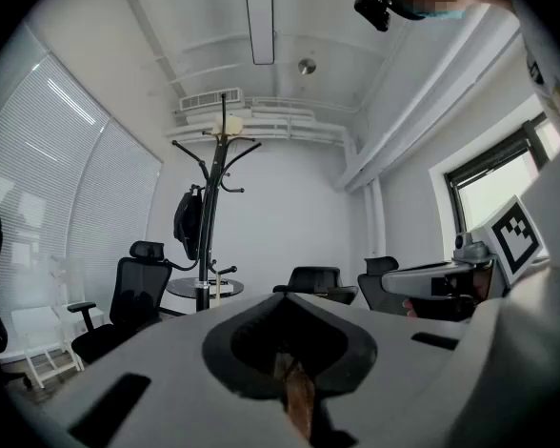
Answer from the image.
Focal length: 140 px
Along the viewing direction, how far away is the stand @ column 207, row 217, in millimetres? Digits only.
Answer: 492
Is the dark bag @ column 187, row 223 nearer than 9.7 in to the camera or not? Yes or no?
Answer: No
